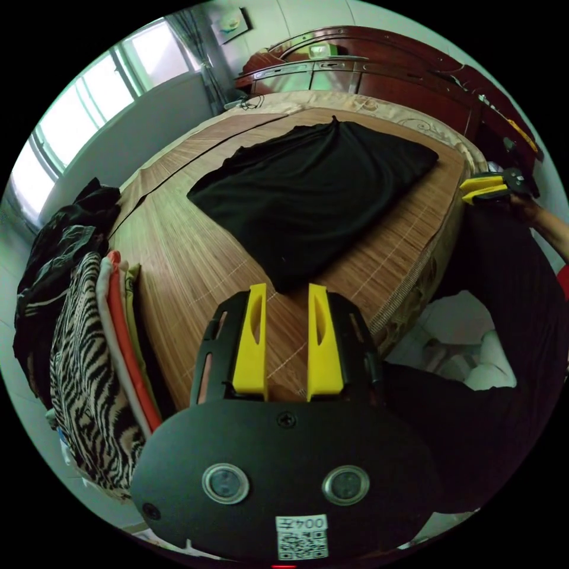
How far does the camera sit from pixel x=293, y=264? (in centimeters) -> 21.3 centimeters
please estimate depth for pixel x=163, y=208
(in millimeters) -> 387 millimeters
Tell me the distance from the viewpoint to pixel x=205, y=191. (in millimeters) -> 342 millimeters
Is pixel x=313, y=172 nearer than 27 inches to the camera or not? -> Yes
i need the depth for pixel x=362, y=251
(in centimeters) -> 21.7 centimeters
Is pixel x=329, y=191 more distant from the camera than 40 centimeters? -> No
